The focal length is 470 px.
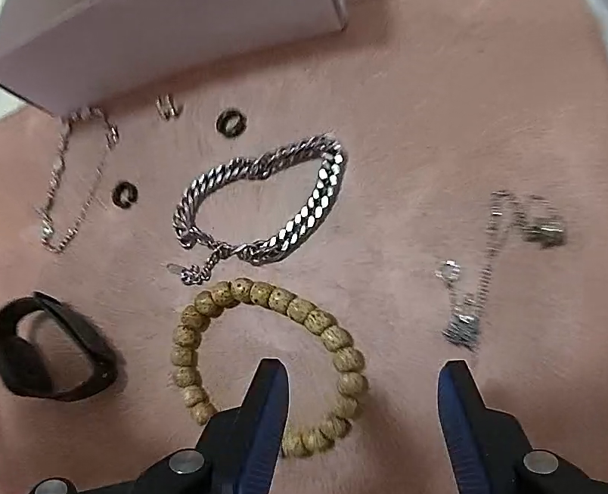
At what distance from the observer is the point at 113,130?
0.236 metres

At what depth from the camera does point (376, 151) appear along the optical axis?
18.6 cm

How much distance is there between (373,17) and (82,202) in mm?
177

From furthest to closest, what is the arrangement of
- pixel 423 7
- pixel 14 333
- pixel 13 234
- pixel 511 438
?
pixel 13 234 → pixel 14 333 → pixel 423 7 → pixel 511 438

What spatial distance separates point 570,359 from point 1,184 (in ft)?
1.099

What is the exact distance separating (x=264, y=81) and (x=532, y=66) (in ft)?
0.400

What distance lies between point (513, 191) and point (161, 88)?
0.181m

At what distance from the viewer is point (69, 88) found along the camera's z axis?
0.745ft

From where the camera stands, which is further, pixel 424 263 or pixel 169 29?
pixel 169 29

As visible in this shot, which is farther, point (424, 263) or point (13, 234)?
point (13, 234)

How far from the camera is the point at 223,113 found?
210 mm

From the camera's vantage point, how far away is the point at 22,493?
0.214 meters

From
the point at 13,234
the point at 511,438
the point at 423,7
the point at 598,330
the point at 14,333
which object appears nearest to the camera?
the point at 511,438

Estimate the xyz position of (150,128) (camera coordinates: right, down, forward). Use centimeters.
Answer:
(-8.1, -6.1, 22.7)

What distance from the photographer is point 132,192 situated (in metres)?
0.219

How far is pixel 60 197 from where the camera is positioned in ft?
0.787

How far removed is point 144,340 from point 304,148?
0.112 meters

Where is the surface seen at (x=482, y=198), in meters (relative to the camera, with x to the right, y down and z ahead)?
(0.068, -0.019, 0.169)

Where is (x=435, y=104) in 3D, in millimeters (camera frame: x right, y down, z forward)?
(54, -60, 183)

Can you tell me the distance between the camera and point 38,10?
0.225m

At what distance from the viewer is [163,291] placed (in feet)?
0.671

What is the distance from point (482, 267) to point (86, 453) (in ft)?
0.681

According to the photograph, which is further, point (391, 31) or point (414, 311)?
point (391, 31)
